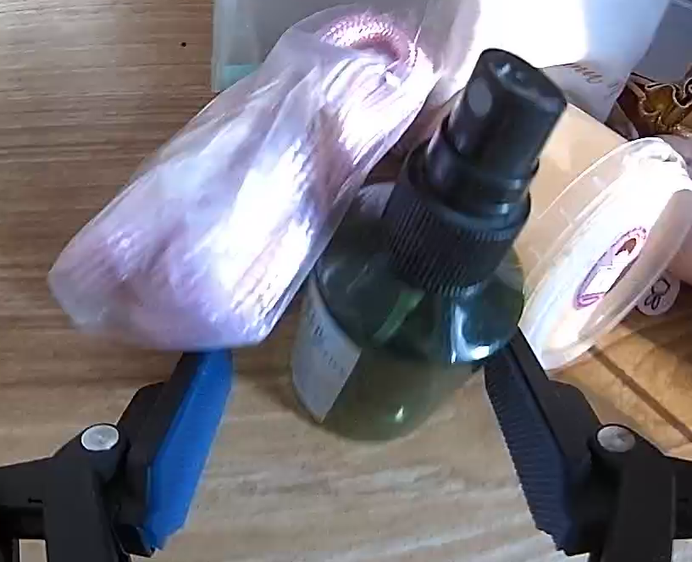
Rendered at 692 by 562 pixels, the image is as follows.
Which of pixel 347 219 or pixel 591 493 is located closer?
pixel 591 493

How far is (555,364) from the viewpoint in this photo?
5.74 inches

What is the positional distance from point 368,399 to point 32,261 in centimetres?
10.4

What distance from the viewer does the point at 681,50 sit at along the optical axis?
223 millimetres

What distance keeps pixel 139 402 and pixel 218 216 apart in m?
0.04

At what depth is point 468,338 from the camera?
0.09 m

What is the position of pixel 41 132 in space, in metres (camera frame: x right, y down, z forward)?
(-0.111, -0.050, 0.160)

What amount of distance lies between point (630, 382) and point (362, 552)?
101mm

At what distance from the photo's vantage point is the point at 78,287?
9.2cm

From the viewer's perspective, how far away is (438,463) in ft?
0.42

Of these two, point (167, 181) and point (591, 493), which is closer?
point (591, 493)

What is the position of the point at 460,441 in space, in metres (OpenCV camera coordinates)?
(0.030, 0.043, 0.131)

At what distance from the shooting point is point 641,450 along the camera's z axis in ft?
0.23

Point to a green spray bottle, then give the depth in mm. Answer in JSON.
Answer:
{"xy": [403, 318], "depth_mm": 87}

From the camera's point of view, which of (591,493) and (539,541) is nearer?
(591,493)

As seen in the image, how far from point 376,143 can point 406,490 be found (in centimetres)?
8.3

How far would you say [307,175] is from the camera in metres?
0.09

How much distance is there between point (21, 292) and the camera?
128 millimetres
